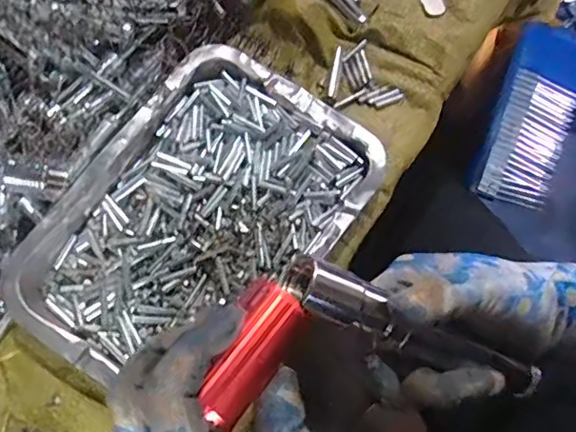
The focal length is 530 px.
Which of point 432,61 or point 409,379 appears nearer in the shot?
point 409,379

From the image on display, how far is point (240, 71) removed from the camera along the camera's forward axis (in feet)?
1.40

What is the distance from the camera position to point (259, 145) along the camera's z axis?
420 mm

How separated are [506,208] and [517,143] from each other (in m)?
0.13

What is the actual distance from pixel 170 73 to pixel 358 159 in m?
0.16

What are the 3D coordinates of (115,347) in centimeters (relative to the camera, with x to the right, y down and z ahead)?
(-11.8, 9.1, 36.8)

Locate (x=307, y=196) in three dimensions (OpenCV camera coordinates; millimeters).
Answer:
(15, -15, 403)

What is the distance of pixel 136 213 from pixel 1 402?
0.16 m

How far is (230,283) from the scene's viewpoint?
0.39 meters

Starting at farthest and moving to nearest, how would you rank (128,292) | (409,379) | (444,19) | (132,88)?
(444,19) > (132,88) > (128,292) > (409,379)

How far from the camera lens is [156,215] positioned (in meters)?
0.40

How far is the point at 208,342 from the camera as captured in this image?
210 mm

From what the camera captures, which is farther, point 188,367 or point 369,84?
point 369,84

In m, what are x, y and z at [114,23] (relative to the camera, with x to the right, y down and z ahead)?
(-0.137, -0.152, 0.422)

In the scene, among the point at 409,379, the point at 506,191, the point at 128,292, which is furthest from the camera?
the point at 506,191

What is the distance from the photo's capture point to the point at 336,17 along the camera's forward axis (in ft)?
1.52

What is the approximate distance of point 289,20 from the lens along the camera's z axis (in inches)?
17.76

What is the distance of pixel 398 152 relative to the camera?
0.42 metres

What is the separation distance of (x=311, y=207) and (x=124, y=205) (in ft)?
0.46

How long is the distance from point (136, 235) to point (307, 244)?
126mm

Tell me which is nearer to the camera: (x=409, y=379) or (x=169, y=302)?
(x=409, y=379)

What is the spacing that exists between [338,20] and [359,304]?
0.976 ft

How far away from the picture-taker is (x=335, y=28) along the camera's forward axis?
0.46m
